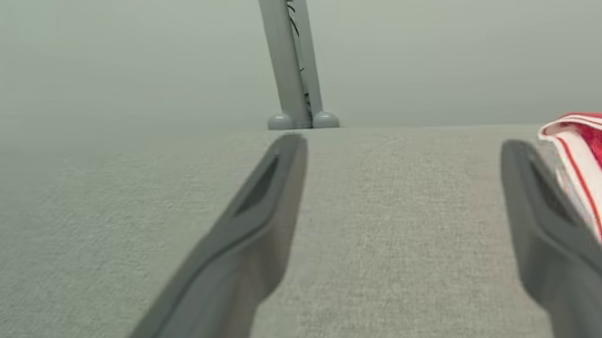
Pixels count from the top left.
In the real scene, the point at (492, 219) and the point at (483, 48) are separated by 41.2 centimeters, point to point.
Of the point at (400, 152) and the point at (483, 48), the more remote from the camera is the point at (483, 48).
The point at (42, 17) sits 78.4 centimeters from the camera.
Relative to the camera, the point at (368, 14) sits at a depth of 65.5 centimeters.
Between the point at (492, 219) and the point at (108, 183), the nearer to the camera turns out to be the point at (492, 219).
